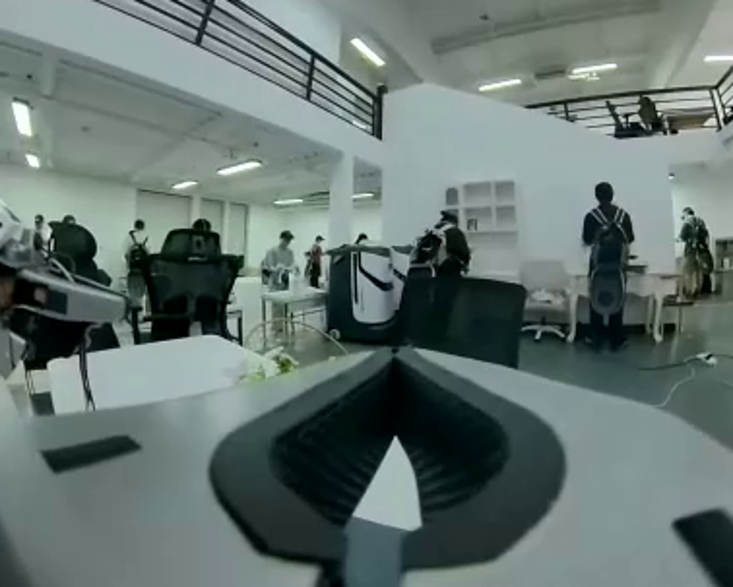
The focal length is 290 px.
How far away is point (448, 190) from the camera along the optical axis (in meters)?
3.62

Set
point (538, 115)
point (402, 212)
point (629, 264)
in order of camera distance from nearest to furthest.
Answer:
point (629, 264)
point (538, 115)
point (402, 212)

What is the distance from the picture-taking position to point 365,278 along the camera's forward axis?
10.675 feet

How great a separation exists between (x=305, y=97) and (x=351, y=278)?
2.34 m

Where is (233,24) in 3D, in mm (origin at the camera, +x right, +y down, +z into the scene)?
(-1598, -2825, 2188)

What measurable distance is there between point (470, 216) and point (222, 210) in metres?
6.59

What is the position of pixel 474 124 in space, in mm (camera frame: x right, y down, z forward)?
(1465, -2228, 3298)

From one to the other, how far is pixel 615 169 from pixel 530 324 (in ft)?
7.06

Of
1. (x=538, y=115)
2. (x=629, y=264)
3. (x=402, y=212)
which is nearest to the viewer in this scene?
(x=629, y=264)

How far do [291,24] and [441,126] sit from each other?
260.6 cm

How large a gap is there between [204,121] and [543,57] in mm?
7694

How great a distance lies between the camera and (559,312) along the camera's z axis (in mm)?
3084

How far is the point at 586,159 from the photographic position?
8.702 ft

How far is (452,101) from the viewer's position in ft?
11.20

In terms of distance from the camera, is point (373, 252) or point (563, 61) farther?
point (563, 61)

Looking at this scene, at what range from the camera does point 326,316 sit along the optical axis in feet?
11.29

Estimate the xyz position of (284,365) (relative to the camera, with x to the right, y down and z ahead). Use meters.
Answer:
(-0.142, 0.127, 0.520)

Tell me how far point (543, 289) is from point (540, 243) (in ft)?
1.84

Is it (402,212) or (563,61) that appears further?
(563,61)

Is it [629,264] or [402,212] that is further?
[402,212]

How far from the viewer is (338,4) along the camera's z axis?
314.0cm

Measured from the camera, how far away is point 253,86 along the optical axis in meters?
2.39

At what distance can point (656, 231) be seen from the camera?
2383 millimetres
